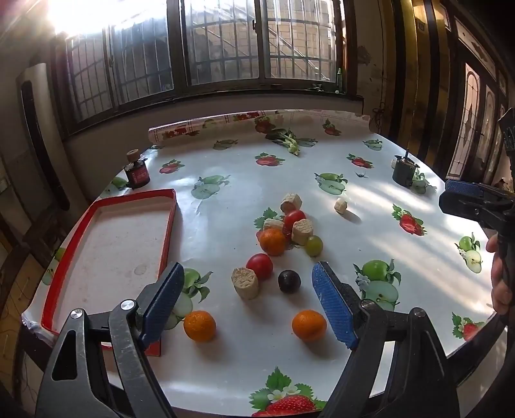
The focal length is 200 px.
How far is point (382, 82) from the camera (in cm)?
103.5
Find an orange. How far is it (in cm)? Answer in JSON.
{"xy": [308, 324], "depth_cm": 16.3}
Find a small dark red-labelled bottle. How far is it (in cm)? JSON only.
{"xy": [136, 171], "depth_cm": 42.8}
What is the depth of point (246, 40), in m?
1.129
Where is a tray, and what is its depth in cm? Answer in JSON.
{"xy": [117, 250], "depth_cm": 28.0}
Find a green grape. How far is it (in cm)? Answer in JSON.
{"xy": [313, 247], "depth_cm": 25.1}
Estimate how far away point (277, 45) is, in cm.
113.8
